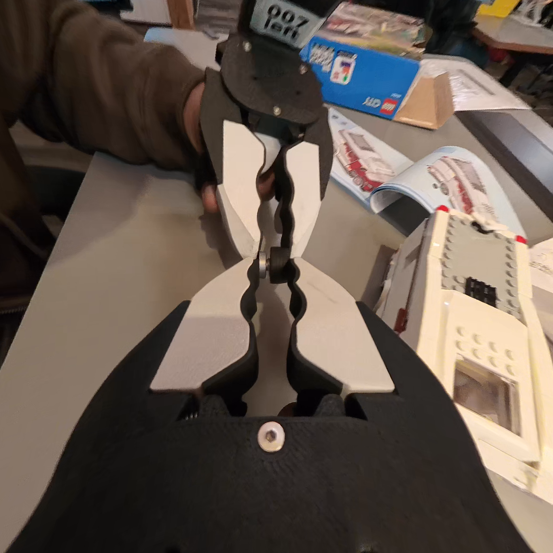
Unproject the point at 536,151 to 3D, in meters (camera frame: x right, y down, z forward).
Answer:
(0.439, -0.212, 0.392)

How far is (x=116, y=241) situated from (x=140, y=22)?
3.95m

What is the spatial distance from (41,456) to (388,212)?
36.0 cm

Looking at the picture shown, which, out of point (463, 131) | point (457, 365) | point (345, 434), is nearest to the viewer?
point (345, 434)

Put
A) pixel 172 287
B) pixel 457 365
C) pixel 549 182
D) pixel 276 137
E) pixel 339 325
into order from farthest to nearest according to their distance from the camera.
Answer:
pixel 549 182 > pixel 172 287 > pixel 276 137 > pixel 457 365 > pixel 339 325

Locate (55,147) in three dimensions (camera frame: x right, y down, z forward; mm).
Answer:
(-1325, -776, 1391)

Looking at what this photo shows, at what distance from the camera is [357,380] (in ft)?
0.21

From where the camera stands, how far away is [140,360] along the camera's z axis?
0.07 meters

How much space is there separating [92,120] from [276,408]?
13.13 inches

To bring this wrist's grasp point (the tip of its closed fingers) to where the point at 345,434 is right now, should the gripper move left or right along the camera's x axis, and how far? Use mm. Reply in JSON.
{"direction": "right", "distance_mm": 16}

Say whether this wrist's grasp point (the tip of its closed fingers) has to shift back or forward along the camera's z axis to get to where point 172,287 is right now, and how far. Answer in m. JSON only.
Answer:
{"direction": "forward", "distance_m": 0.059}

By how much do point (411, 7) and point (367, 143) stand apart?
2.22 meters

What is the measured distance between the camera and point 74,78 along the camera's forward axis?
0.740 feet

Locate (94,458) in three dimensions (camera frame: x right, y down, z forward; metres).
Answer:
(-0.039, 0.039, 0.050)

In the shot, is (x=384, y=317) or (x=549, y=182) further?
(x=549, y=182)

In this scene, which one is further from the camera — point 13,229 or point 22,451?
point 13,229

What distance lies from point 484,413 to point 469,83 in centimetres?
70.1

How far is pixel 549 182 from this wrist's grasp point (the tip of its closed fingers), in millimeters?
477

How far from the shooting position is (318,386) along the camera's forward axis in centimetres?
6.8

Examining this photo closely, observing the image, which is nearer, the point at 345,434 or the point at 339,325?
the point at 345,434

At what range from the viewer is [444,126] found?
1.320 ft

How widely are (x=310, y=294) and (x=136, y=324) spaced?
0.16m

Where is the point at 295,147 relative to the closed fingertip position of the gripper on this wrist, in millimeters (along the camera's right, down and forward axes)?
(15, -81, 17)

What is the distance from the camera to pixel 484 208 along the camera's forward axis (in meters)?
0.25

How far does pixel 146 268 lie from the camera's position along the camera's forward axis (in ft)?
0.69

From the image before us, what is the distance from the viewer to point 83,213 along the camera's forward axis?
23.3cm

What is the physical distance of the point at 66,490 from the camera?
4.5 centimetres
